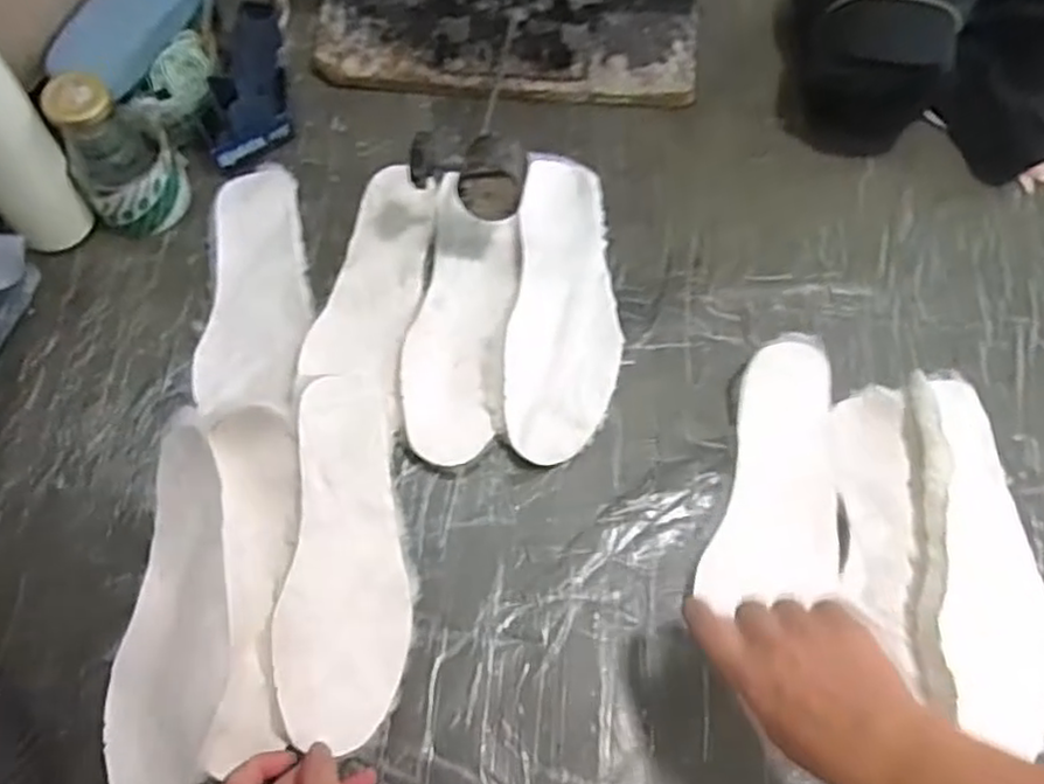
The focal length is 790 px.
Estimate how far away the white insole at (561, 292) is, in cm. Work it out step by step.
Endpoints: (580, 164), (549, 467)
Physical size: about 24.2 cm
Size in pixels = sqrt((580 - 549)^2 + (467 - 164)^2) = 305 px
Depth = focal length * physical size / size in pixels = 790 * 24.2 / 305 = 62.7 cm
